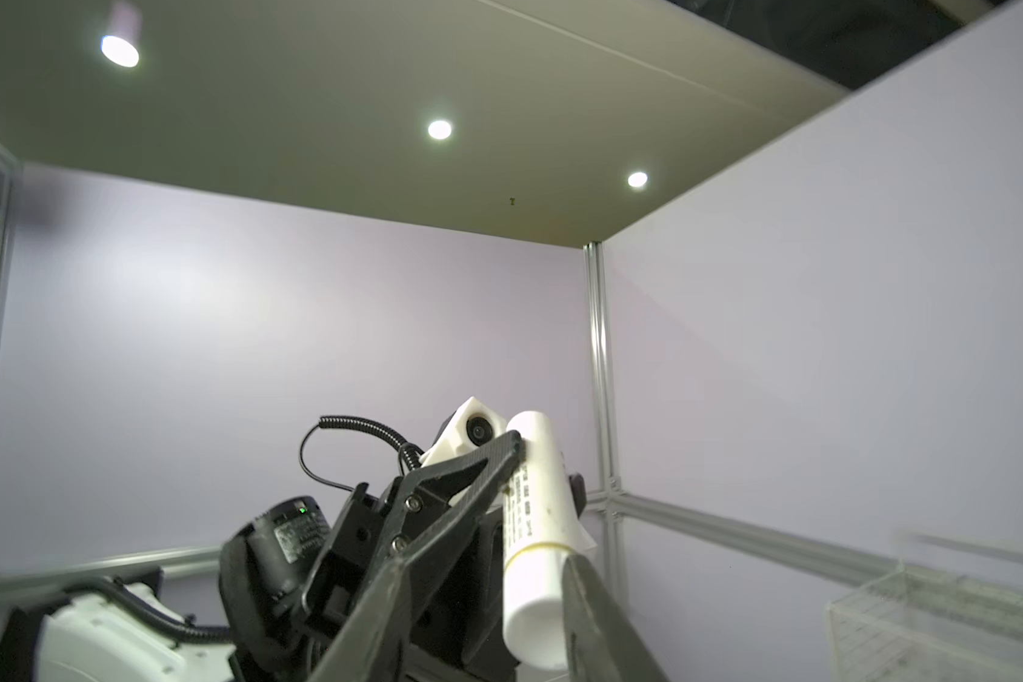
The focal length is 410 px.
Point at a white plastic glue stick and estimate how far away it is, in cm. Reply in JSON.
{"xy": [545, 533], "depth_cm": 12.0}
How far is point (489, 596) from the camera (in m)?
0.17
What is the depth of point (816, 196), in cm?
55.7
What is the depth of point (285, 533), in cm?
24.1
